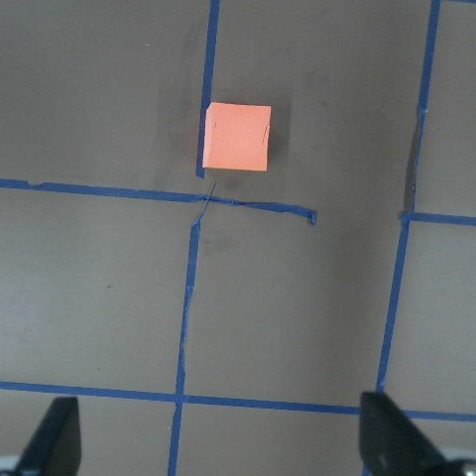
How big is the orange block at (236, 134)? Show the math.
True size ≈ 6.0 cm
Endpoints: (234, 168), (238, 105)
Size in the image = sqrt((238 - 234)^2 + (168 - 105)^2) = 63 px
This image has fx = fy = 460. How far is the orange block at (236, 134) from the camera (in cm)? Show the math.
Depth = focal length * true size / size in the image = 460 * 6.0 / 63 = 43.8 cm
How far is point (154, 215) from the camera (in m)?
0.51
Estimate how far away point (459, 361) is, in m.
0.54
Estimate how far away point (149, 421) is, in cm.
54.3
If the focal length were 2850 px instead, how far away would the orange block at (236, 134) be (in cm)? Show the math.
Depth = focal length * true size / size in the image = 2850 * 6.0 / 63 = 271.4 cm
